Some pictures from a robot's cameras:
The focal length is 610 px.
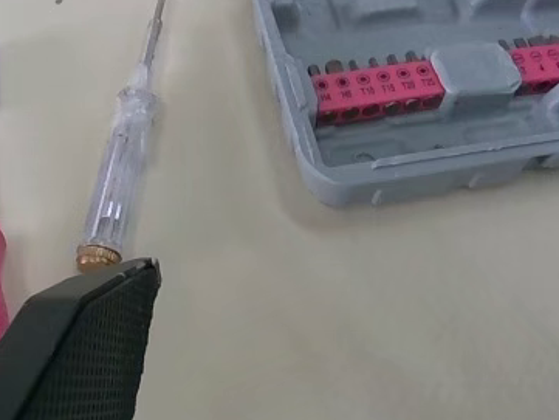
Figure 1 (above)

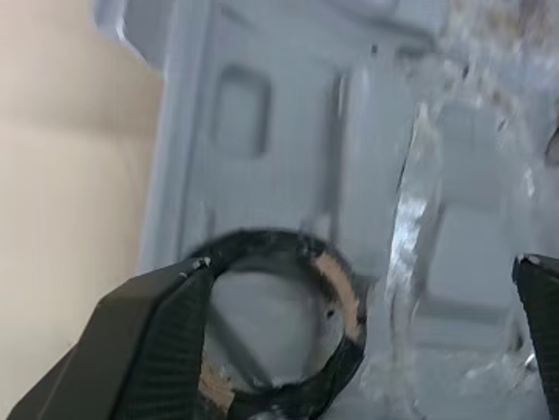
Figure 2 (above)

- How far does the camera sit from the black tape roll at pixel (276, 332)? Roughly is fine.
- 0.14 m
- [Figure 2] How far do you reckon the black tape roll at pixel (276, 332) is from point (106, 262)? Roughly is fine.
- 0.04 m
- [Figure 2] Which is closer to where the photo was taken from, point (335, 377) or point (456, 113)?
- point (335, 377)
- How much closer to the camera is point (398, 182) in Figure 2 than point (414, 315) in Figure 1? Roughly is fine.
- 0.03 m
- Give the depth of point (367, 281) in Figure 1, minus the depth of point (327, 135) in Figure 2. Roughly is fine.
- 0.04 m
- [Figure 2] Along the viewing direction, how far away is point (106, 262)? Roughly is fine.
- 0.15 m
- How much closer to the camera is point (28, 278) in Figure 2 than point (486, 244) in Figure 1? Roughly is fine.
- 0.06 m
